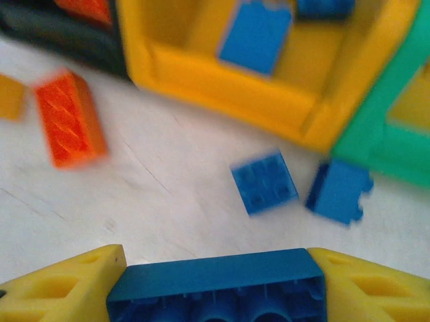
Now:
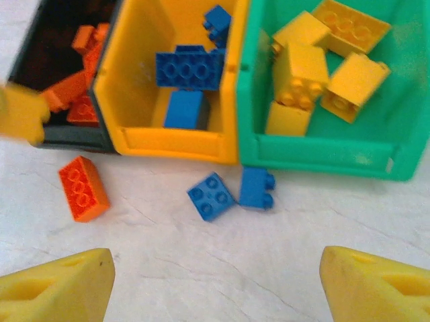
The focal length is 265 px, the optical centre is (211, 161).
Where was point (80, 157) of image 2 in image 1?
[69, 73]
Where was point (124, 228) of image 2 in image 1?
[124, 189]
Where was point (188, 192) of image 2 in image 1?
[233, 170]
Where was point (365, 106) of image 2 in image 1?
out of view
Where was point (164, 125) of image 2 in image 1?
[219, 57]
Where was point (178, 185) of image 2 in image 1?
[213, 149]
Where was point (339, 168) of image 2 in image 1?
out of view
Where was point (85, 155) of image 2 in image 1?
[75, 68]
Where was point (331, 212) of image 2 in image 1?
[424, 243]
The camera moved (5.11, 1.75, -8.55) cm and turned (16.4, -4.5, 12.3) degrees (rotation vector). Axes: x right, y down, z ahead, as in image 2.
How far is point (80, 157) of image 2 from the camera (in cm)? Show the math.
Same point in image 1: (69, 73)
Lens distortion: small
Corrected for the turn = (69, 73) rotated by (-16.4, 4.5, -12.3) degrees = (93, 180)
Disparity in y = 180 - 157 = 23 px
Pixels from centre = 180 - 161 = 19 px
Depth = (focal length × move down - pixels from centre × move ahead) / disparity = (265 × 1.75 - 19 × (-8.55)) / 23 = (463.75 - (-162.45)) / 23 = 626.2 / 23 = 27.2 cm
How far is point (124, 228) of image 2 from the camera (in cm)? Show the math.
Same point in image 1: (124, 189)
Lens distortion: small
Corrected for the turn = (124, 189) rotated by (-16.4, 4.5, -12.3) degrees = (157, 286)
Disparity in y = 286 - 228 = 58 px
Pixels from centre = 286 - 161 = 125 px
Depth = (focal length × move down - pixels from centre × move ahead) / disparity = (265 × 1.75 - 125 × (-8.55)) / 58 = (463.75 - (-1068.75)) / 58 = 1532.5 / 58 = 26.4 cm
